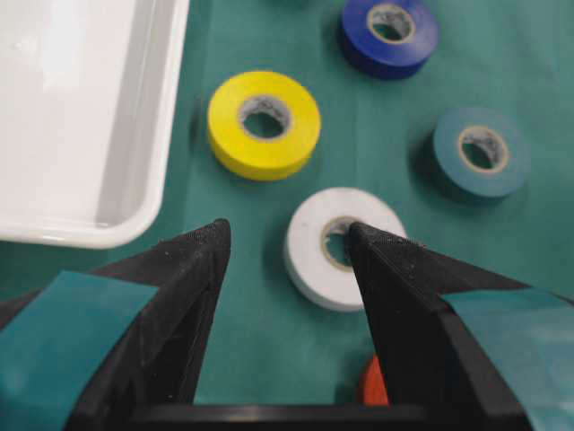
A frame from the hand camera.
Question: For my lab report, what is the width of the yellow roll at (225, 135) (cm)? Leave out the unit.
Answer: 6.7

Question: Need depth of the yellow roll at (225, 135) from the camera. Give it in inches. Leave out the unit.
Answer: 13.2

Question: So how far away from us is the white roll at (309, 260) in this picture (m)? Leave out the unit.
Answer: 0.312

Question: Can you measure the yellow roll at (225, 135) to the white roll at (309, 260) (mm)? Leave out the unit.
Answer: 89

